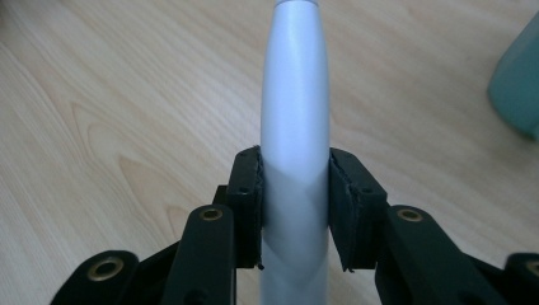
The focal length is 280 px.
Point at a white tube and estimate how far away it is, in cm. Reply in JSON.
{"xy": [294, 144], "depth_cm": 8.7}
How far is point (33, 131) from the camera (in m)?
0.221
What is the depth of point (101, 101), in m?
0.222
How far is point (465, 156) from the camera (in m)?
0.170
